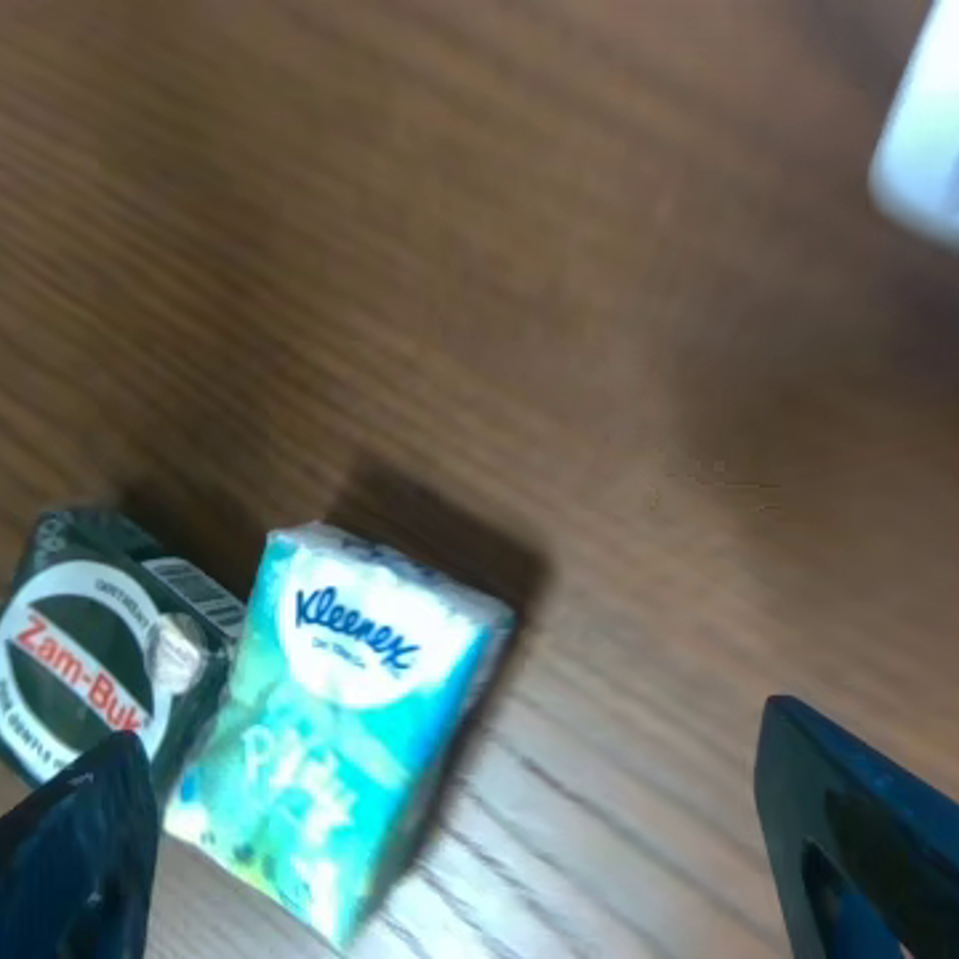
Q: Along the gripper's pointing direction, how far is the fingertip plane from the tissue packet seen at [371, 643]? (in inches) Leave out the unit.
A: 3
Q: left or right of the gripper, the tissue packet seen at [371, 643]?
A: left
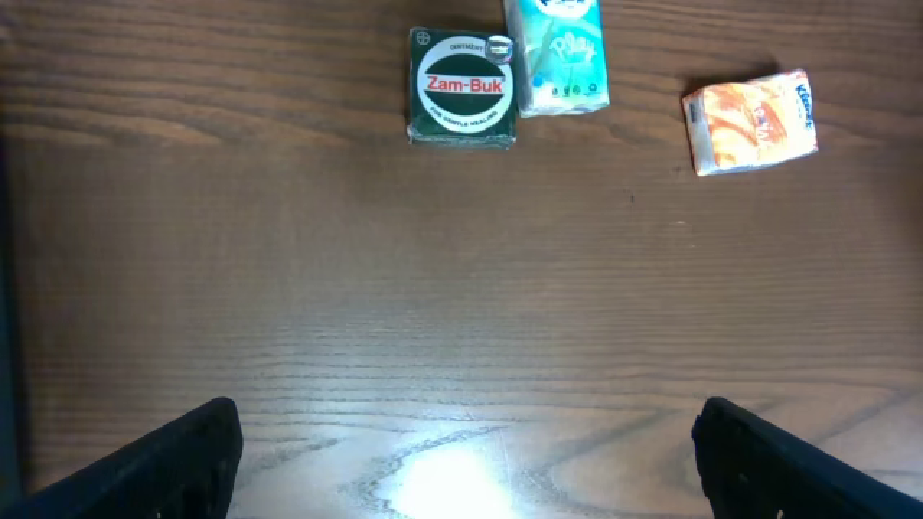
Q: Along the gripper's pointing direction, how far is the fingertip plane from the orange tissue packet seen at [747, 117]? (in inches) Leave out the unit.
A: 9
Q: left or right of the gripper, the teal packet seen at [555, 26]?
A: right
